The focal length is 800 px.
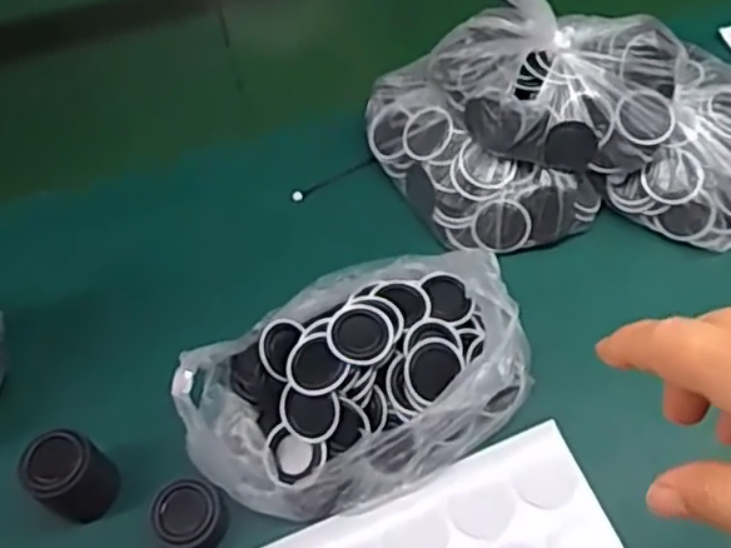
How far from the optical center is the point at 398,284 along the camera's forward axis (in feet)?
1.662

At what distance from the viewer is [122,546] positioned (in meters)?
0.476

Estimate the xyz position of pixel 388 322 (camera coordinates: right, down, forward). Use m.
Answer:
(0.015, 0.028, 0.481)

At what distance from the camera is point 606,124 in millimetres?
512

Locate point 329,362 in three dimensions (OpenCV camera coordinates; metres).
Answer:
(-0.020, 0.051, 0.474)

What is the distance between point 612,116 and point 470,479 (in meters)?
0.249

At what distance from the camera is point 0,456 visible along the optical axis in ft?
1.672

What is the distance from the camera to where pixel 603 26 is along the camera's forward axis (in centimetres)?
51.9

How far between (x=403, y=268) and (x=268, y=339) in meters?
0.095

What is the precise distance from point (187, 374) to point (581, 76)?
1.012ft

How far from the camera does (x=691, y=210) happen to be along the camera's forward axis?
1.704ft

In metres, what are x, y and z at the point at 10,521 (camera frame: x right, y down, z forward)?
(-0.209, 0.145, 0.490)

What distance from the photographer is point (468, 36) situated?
53.0 centimetres

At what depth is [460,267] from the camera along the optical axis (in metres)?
0.486

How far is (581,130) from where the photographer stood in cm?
51.2
